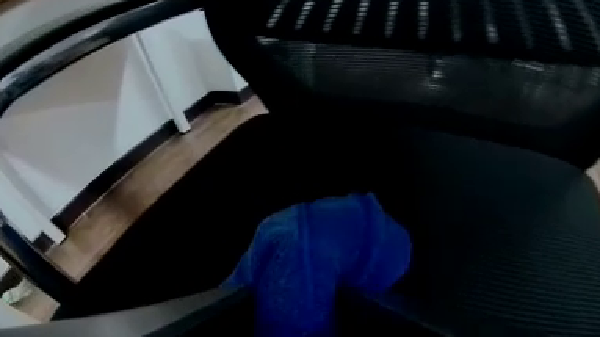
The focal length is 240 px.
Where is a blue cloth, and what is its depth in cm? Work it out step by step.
Position in the image: (315, 248)
Opposite edges: (278, 213), (335, 301)
Size in the image = √((335 − 278)² + (301 − 213)²) = 105 px
Real size ≈ 4.5 cm
Distance = focal length × real size ÷ size in the image = 240 × 4.5 ÷ 105 = 10.3 cm
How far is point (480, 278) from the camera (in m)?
0.14
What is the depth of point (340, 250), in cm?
10.2
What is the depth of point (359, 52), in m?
0.23
